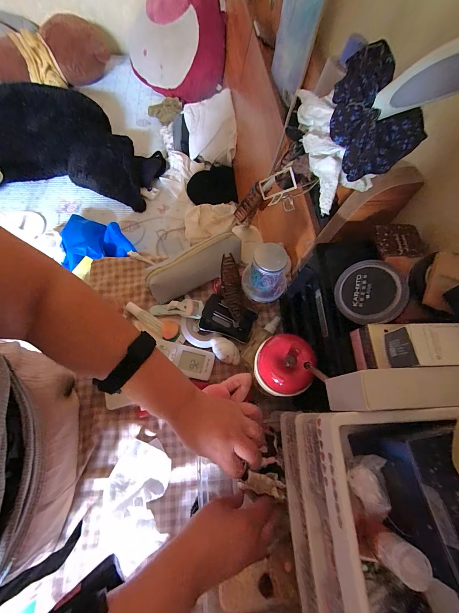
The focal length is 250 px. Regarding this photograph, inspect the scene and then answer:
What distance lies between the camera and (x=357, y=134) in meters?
0.26

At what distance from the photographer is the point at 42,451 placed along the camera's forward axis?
0.902ft

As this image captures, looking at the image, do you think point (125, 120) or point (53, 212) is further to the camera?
point (125, 120)

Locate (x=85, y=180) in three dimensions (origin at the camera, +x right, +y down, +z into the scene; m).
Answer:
(-0.576, -0.504, 1.019)

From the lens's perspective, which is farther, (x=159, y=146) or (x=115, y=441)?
(x=159, y=146)

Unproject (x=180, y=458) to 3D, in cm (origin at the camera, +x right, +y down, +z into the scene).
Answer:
(-7.8, 24.2, 40.5)

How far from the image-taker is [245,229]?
58.0 centimetres

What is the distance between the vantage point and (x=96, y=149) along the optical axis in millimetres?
1036

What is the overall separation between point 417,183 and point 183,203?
864 mm

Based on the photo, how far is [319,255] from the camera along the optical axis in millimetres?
356

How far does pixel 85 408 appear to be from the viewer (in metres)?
0.42

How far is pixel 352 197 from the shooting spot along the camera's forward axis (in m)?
0.38

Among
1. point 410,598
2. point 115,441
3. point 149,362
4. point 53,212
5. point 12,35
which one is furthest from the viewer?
point 12,35

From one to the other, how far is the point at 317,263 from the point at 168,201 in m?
0.86

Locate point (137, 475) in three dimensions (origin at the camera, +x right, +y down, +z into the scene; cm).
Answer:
(-13.7, 25.2, 37.9)

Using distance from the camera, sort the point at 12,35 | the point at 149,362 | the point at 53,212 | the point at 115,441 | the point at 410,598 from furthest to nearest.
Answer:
the point at 12,35 > the point at 53,212 > the point at 115,441 > the point at 149,362 > the point at 410,598

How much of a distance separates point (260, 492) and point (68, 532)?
0.28m

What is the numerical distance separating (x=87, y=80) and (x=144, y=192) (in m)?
0.87

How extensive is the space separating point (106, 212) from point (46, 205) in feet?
0.79

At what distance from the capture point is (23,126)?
0.97 m

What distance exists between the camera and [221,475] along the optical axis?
395 mm

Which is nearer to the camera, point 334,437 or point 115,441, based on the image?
point 334,437

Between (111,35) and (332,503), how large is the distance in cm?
206.9
